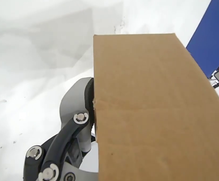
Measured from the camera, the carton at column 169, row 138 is 0.069 m away.
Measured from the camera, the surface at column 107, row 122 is 0.072 m away.
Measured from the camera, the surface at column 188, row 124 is 0.074 m away.
